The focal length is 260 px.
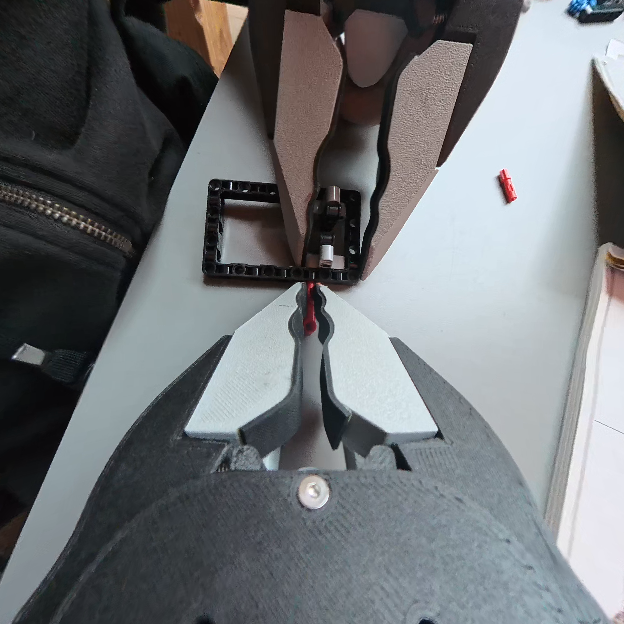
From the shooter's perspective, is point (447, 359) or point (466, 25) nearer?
point (466, 25)

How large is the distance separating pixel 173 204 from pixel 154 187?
13 millimetres

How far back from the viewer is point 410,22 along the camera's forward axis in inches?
3.91

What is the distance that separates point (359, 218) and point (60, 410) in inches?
7.91

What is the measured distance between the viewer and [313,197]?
0.128 metres

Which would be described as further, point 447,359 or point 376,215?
point 447,359

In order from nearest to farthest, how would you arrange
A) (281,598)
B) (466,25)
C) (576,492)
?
(281,598)
(466,25)
(576,492)

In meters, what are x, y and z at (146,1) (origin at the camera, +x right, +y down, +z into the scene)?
(-0.175, -0.328, 0.276)

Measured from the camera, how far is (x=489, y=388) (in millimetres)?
150

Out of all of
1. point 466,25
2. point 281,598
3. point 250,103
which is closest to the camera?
point 281,598

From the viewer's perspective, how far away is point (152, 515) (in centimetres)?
4.6

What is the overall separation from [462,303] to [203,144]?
0.194m

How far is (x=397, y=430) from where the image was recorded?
0.065m

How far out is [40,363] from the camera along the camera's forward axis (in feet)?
0.393

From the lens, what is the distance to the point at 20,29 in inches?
3.82

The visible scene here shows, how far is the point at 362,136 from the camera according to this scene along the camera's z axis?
0.604 feet

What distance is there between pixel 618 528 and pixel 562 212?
0.618ft

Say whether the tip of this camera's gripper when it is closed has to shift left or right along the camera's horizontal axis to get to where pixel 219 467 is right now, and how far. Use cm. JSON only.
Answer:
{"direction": "left", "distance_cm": 2.0}

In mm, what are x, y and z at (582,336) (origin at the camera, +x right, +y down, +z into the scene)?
(167, 15, 161)

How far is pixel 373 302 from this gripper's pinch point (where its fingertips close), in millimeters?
38

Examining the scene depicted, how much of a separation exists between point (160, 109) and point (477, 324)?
0.240m

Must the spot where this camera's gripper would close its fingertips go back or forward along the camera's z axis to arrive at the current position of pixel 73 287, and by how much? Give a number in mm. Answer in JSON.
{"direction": "back", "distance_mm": 41}

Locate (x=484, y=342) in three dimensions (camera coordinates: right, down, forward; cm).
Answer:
(10.3, 1.8, 15.6)

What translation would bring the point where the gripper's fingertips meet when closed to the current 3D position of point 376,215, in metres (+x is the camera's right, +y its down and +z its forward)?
(0.032, -0.033, -0.025)

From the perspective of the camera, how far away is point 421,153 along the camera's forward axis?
0.114 meters

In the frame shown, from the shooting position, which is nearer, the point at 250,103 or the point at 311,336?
the point at 311,336

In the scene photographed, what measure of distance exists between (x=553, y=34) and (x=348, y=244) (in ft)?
0.935
